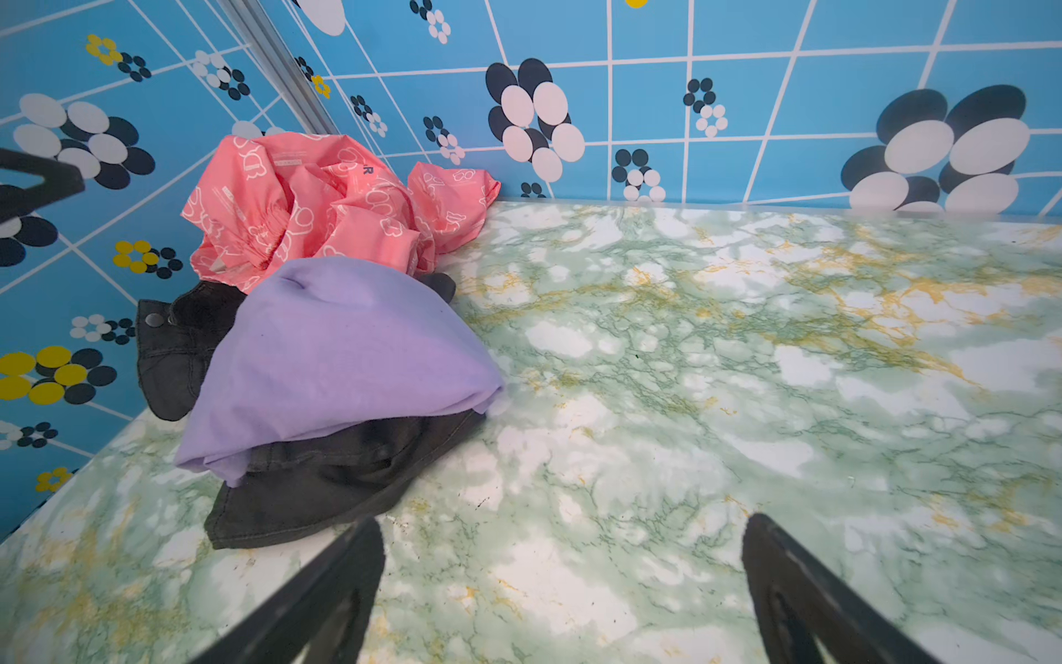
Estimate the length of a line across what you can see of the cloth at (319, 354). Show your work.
True span ~ 14.7 cm
Edge pixels: (292, 261), (341, 428)
Apparent span = sqrt((341 - 292)**2 + (428 - 261)**2) = 174 px
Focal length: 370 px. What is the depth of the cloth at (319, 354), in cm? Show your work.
Distance from the camera = focal length * true span / apparent span = 370 * 14.7 / 174 = 31.3 cm
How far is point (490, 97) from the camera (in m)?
0.574
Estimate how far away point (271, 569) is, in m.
0.338
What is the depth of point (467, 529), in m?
0.320
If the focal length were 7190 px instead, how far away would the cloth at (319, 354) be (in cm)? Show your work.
Distance from the camera = focal length * true span / apparent span = 7190 * 14.7 / 174 = 607.4 cm
